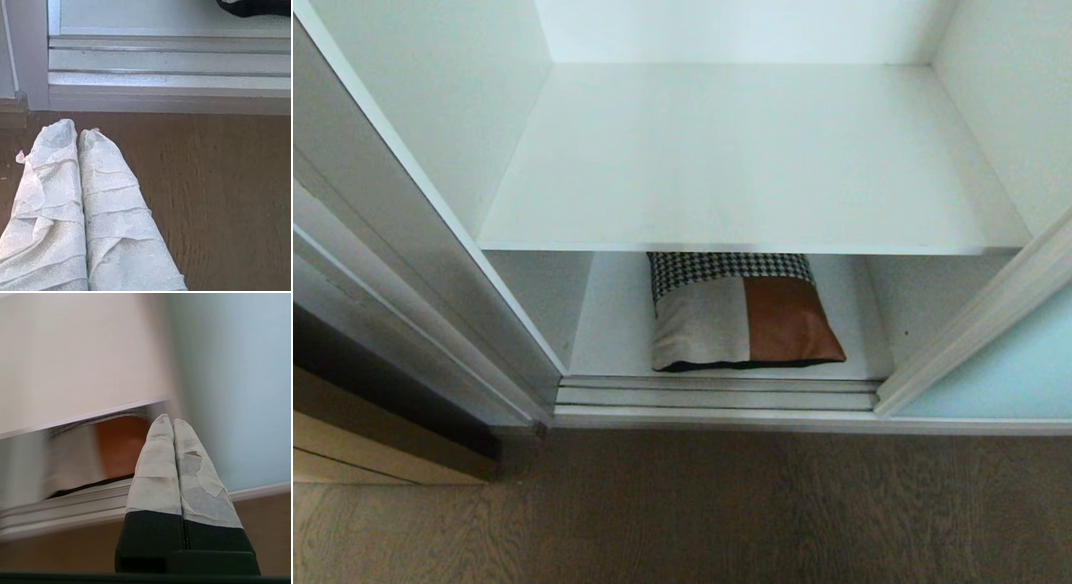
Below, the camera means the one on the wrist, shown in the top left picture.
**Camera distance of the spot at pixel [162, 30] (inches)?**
32.5 in

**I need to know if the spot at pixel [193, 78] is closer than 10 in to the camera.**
No

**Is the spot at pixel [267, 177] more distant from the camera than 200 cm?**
No

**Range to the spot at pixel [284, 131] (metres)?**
0.881 m

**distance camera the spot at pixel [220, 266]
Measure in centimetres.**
77.0 cm

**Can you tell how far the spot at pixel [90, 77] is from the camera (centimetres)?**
77.8 cm

